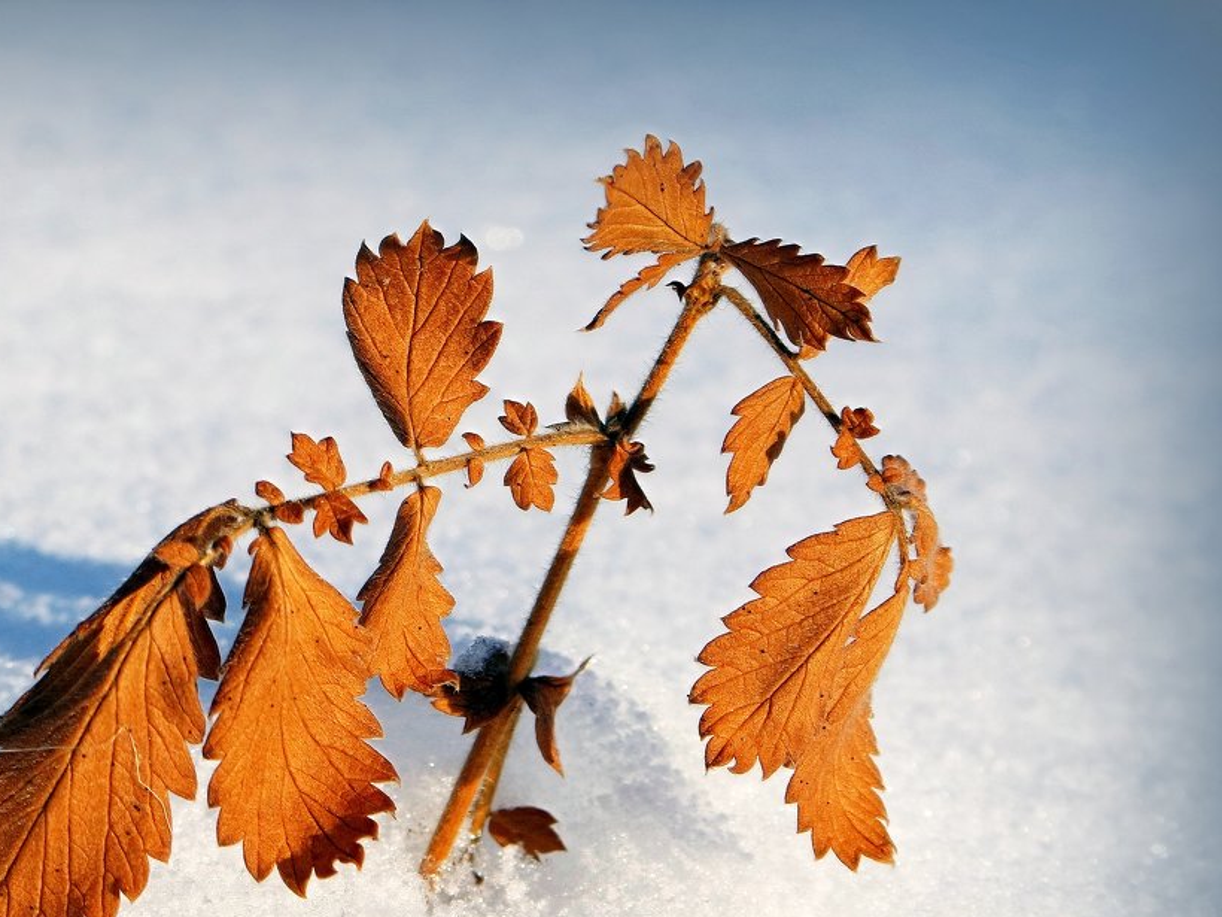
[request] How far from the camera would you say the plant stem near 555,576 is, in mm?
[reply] 238
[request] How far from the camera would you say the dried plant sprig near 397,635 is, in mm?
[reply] 221
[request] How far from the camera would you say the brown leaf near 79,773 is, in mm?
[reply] 213
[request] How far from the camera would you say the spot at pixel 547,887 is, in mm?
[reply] 277
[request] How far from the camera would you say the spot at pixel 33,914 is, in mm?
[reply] 217
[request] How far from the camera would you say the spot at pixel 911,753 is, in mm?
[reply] 321
